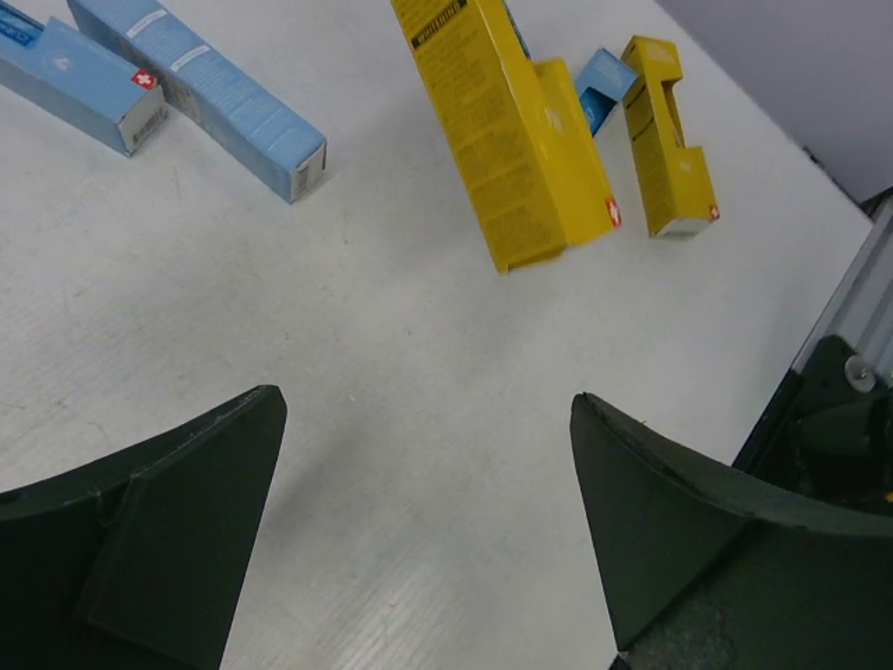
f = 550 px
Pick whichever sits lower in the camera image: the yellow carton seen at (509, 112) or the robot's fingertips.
the robot's fingertips
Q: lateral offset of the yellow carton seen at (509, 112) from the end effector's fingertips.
right: 0.024 m
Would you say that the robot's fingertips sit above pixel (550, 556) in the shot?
yes
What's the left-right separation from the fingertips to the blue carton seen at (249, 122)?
left: 0.106 m
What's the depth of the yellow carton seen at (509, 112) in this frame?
roughly 0.171 m
